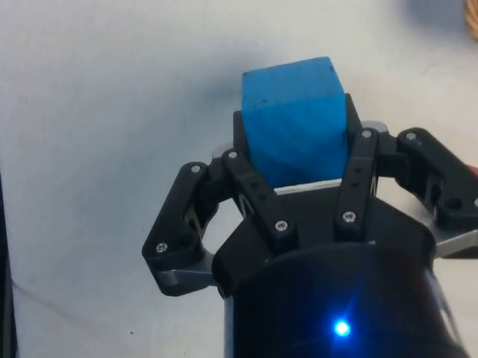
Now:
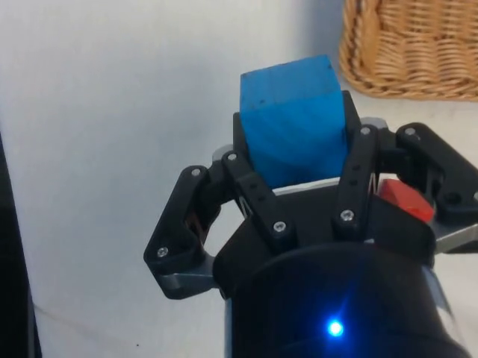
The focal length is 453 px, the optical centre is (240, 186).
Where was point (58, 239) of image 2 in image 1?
[47, 206]
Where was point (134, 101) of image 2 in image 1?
[163, 41]
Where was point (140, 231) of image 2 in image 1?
[149, 205]
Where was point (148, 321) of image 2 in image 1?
[144, 308]
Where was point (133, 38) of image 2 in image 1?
out of view
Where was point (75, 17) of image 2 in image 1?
out of view
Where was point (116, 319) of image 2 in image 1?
[106, 304]
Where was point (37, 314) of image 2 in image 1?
[14, 291]
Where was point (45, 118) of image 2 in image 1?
[46, 52]
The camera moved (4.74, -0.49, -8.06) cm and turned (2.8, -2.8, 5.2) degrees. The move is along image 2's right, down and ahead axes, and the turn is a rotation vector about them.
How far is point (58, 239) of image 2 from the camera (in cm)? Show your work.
In image 1: (47, 206)
Lens distortion: small
With the camera's turn undone = (47, 206) rotated by (-2.8, 2.8, -5.2) degrees = (75, 244)
Shift in x = 75 - 58 = 17 px
Pixels from centre = 75 - 240 = -165 px
Depth = (focal length * move right - pixels from centre * move ahead) / shift = (453 * 4.74 - (-165) * (-8.06)) / 17 = (2147.22 - 1329.9) / 17 = 817.32 / 17 = 48.1 cm
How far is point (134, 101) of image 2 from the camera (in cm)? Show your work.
In image 1: (163, 41)
Lens distortion: small
With the camera's turn undone = (163, 41) rotated by (-2.8, 2.8, -5.2) degrees = (175, 72)
Shift in x = 175 - 134 = 41 px
Pixels from centre = 175 - 240 = -65 px
Depth = (focal length * move right - pixels from centre * move ahead) / shift = (453 * 4.74 - (-65) * (-8.06)) / 41 = (2147.22 - 523.9) / 41 = 1623.32 / 41 = 39.6 cm
